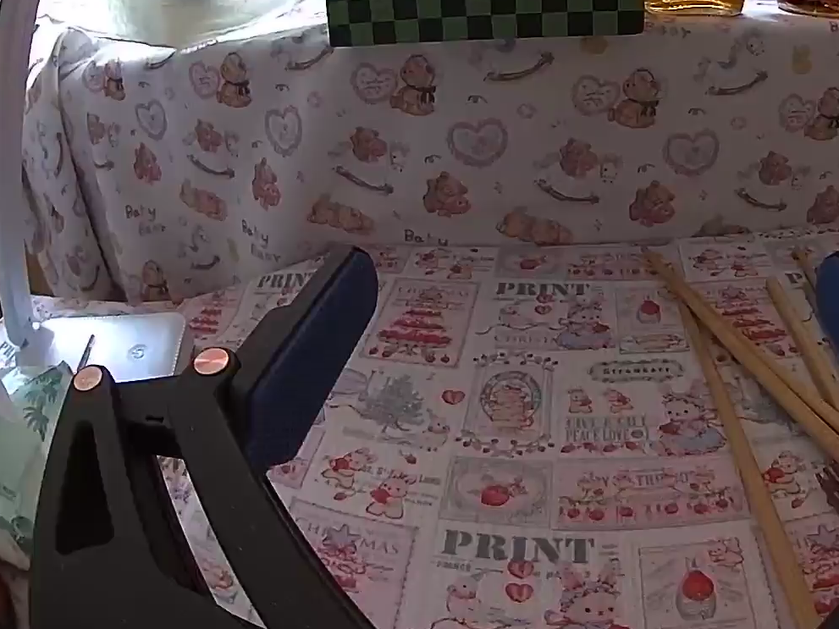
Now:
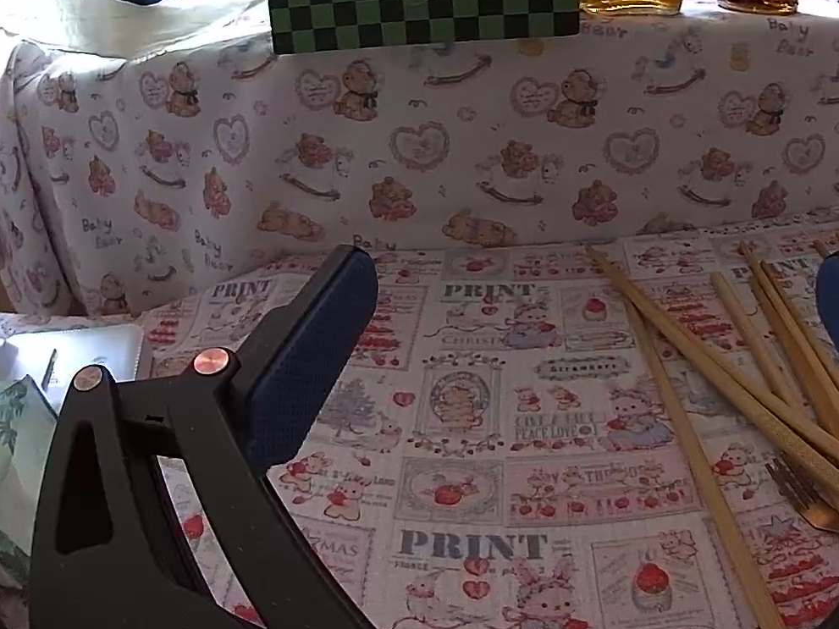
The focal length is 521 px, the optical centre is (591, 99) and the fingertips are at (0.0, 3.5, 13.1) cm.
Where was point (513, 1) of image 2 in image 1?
out of view
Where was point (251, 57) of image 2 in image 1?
[305, 49]
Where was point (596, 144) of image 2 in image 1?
[656, 144]
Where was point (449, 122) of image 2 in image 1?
[508, 119]
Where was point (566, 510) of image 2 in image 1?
[615, 514]
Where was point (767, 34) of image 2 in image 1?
[828, 37]
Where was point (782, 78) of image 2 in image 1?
out of view
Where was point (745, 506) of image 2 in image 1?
[794, 514]
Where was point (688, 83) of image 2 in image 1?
[750, 85]
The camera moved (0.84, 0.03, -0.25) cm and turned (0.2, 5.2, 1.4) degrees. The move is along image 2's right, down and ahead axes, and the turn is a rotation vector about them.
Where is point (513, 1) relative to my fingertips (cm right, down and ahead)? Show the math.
In image 1: out of view, so can't triangulate
Depth by eye ≈ 26.8 cm
Right of the camera ≈ -4.1 cm
Down from the camera ≈ -5.2 cm
Offset = (right, down, depth) − fingertips = (-4.1, -5.2, 26.8) − (0.0, 3.5, 13.1) = (-4.1, -8.7, 13.7) cm
Between the fingers? no
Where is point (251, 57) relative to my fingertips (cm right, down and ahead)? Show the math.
In image 1: (305, 49)
Lens distortion: too large to triangulate
Depth by eye ≈ 26.9 cm
Right of the camera ≈ -20.9 cm
Down from the camera ≈ -2.6 cm
Offset = (right, down, depth) − fingertips = (-20.9, -2.6, 26.9) − (0.0, 3.5, 13.1) = (-20.9, -6.1, 13.8) cm
Between the fingers? no
